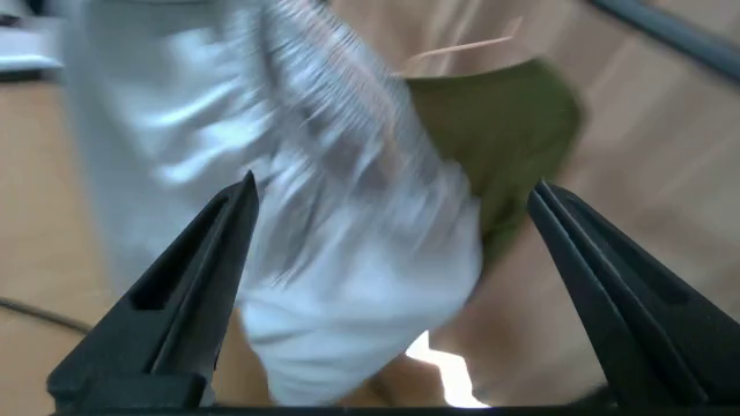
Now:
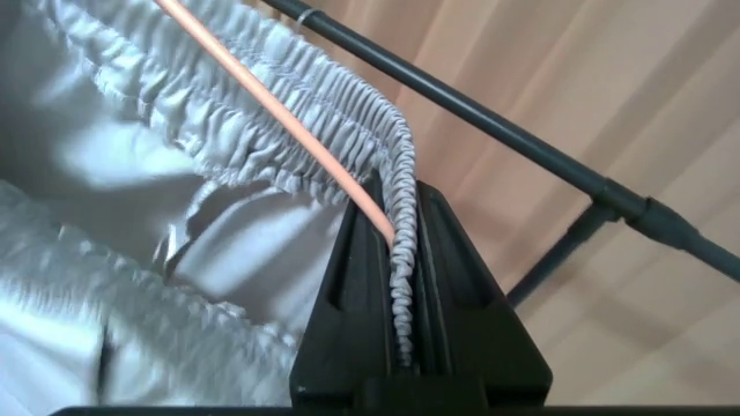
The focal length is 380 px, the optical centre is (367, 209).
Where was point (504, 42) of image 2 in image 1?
out of view
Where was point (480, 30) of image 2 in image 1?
out of view
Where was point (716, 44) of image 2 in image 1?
out of view
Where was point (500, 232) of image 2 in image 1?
[707, 255]
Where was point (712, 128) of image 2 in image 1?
out of view
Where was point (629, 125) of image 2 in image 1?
out of view
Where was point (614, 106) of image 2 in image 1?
out of view
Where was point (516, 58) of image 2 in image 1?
out of view
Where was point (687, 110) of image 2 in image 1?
out of view
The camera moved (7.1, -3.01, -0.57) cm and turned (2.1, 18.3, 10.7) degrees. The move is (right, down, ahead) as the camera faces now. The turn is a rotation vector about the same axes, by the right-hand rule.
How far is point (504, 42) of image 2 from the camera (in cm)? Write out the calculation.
In image 1: out of view, so can't triangulate
Estimated depth ≈ 54.8 cm
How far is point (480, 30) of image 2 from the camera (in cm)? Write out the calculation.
In image 1: out of view, so can't triangulate
Estimated depth ≈ 55.5 cm
